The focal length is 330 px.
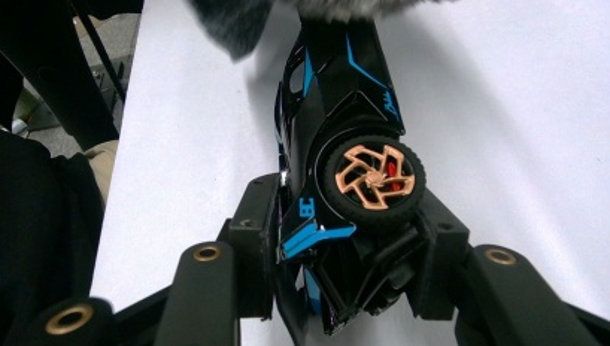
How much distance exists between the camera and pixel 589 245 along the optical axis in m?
0.12

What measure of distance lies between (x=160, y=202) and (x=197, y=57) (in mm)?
103

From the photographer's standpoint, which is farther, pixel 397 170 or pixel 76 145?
pixel 76 145

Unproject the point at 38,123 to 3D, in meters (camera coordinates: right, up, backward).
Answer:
(-0.960, 0.180, -1.145)

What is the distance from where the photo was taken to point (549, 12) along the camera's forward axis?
0.645 ft

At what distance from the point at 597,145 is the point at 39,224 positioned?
0.31 meters

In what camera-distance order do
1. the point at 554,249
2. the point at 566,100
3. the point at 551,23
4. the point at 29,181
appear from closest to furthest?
the point at 554,249 → the point at 566,100 → the point at 551,23 → the point at 29,181

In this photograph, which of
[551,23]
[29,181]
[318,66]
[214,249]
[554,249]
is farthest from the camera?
[29,181]

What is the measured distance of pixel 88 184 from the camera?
10.74 inches

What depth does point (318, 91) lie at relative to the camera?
9.4 cm

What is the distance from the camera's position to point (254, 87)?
185 millimetres

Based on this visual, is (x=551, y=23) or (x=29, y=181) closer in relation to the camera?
(x=551, y=23)

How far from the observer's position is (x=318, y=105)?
0.09 metres

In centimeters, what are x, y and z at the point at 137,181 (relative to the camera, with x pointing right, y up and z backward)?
(-8.2, -0.4, -15.7)

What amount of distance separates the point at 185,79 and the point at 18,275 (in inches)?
5.86

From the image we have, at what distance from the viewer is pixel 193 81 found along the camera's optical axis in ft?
0.63

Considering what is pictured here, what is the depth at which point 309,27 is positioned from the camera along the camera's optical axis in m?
0.11

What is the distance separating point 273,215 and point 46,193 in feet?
0.73

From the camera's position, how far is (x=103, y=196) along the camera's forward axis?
26.9cm

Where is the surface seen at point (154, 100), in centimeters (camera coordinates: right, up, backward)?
(-8.7, 4.2, -18.6)

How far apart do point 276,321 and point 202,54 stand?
16.6 cm

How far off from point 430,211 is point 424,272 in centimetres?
1.4

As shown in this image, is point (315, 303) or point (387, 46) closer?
point (315, 303)
